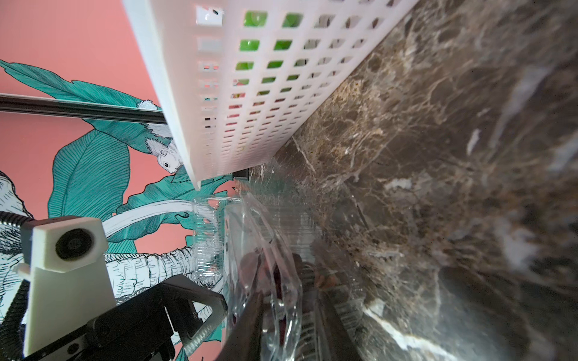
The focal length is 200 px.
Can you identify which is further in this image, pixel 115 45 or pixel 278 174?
pixel 115 45

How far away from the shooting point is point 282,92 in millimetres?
118

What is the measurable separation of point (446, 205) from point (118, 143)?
865 millimetres

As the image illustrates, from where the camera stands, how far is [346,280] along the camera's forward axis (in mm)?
142

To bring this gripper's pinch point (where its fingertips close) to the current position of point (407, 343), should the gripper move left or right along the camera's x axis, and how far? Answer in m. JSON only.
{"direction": "right", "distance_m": 0.060}

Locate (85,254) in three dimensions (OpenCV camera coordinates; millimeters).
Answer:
(-147, 46, 147)

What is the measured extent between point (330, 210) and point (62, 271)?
0.190 meters

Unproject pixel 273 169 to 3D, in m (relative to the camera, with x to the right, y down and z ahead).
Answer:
(-0.018, -0.022, 0.299)

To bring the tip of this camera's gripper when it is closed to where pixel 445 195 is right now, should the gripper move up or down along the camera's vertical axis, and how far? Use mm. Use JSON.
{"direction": "up", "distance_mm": 47}

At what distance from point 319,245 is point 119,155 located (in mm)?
769

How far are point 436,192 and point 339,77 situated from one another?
0.268 ft

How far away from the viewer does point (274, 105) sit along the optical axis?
0.129m

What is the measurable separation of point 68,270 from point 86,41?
1.701 ft

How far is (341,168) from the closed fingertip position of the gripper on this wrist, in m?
0.091

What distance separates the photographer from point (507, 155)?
66 mm

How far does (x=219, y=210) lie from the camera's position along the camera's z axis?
0.741 m

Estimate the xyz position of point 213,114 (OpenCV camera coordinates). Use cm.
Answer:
(-4.0, -3.7, 11.2)

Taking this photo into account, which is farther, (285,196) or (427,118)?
(285,196)

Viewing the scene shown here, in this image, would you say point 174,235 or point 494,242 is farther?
point 174,235

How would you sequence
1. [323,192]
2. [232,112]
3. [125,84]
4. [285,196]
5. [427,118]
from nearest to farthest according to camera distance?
[427,118] → [232,112] → [323,192] → [285,196] → [125,84]

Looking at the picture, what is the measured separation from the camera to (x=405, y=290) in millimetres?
102

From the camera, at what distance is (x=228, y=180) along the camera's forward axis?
77.1cm

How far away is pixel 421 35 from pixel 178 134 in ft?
0.402

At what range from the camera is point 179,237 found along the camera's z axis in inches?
27.16

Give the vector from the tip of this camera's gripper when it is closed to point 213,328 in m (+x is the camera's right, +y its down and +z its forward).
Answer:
(-0.059, 0.057, 0.067)

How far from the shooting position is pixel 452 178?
8.2 cm

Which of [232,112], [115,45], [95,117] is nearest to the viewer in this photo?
[232,112]
